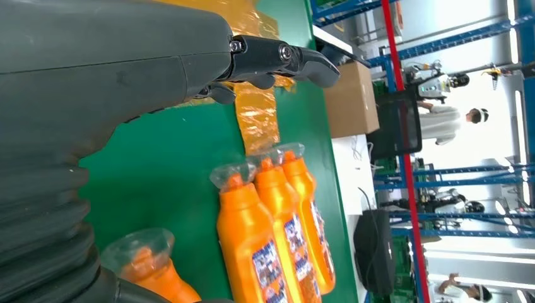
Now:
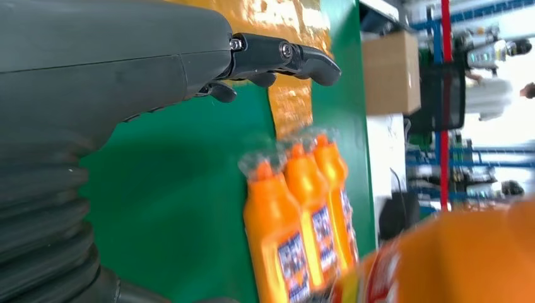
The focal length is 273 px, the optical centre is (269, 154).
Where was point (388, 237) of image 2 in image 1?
[364, 255]
